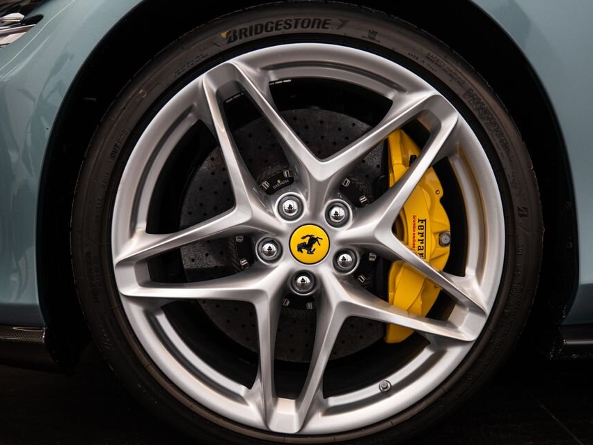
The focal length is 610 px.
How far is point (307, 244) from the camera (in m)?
0.861
